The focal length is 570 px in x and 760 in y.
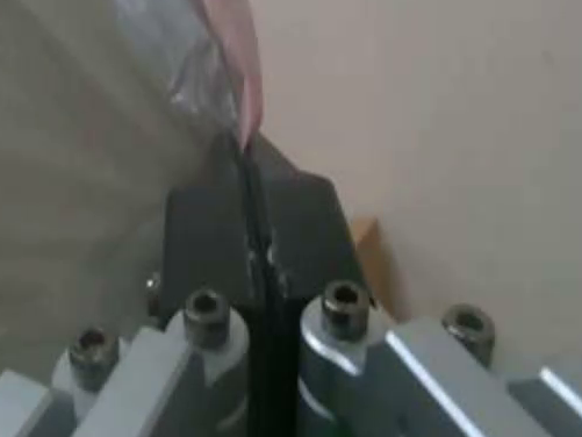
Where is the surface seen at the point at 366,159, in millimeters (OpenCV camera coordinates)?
(83, -52, 672)

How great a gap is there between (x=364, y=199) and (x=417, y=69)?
0.413 feet

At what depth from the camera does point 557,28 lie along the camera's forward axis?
1.945 feet

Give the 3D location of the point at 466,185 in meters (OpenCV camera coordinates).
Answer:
(0.184, -0.029, 0.648)

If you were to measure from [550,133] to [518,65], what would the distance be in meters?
0.059

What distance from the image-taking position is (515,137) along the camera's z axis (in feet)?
2.048

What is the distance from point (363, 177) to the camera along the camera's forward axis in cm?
67.8

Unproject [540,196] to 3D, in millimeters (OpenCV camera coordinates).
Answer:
(251, -19, 630)

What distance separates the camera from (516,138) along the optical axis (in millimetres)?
624

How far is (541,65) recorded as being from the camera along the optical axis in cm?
60.3

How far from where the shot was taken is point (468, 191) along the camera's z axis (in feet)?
2.127

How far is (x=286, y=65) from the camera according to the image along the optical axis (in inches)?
26.61

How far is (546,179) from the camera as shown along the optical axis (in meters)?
0.625

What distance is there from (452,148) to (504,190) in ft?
0.198

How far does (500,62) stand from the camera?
613 millimetres
